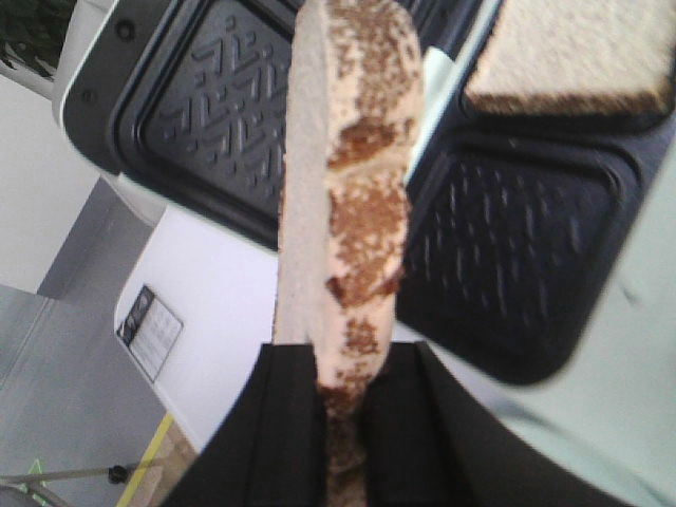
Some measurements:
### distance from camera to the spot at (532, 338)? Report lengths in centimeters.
24.4

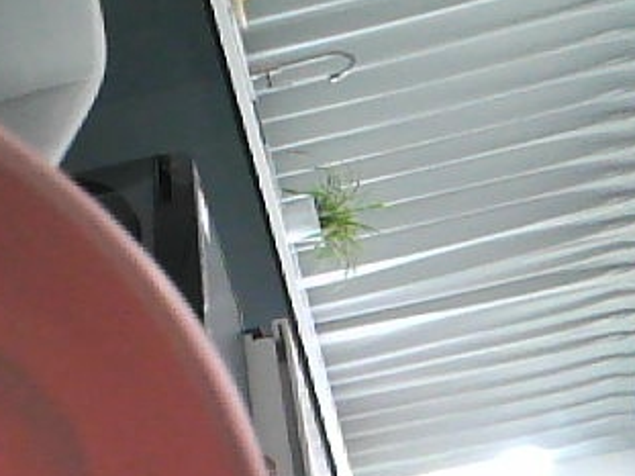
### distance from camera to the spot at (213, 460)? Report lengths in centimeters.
13.8

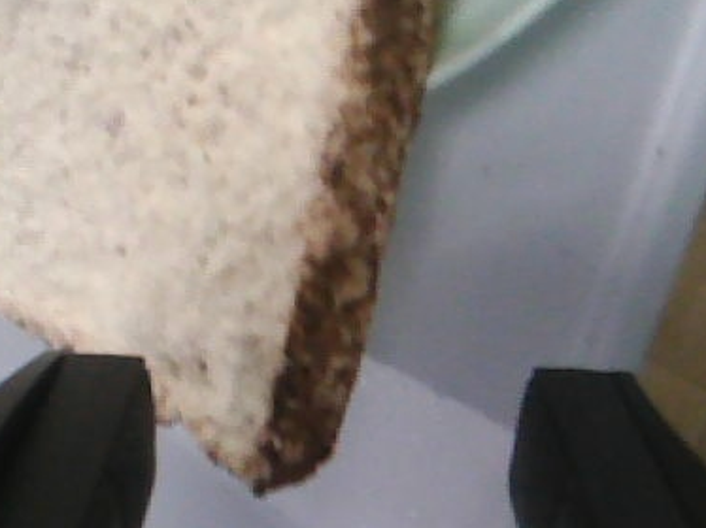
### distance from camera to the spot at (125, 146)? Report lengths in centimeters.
13.9

